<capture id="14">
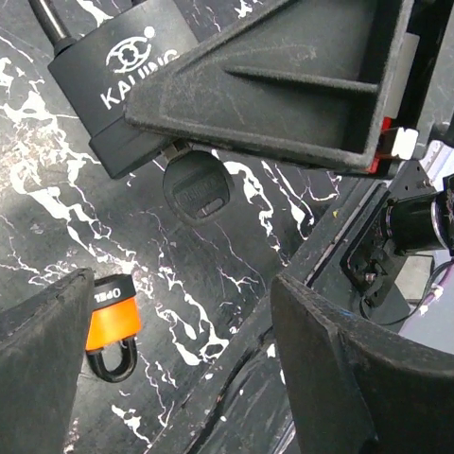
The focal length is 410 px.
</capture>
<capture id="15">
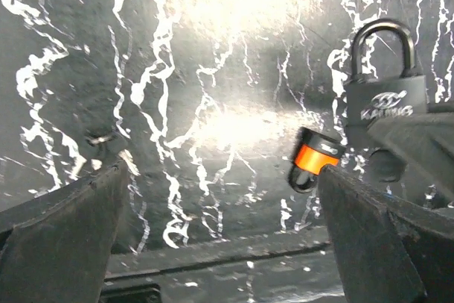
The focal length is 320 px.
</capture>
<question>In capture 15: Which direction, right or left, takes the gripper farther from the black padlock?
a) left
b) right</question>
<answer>a)</answer>
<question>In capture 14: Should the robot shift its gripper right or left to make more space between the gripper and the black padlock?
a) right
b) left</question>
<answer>a)</answer>
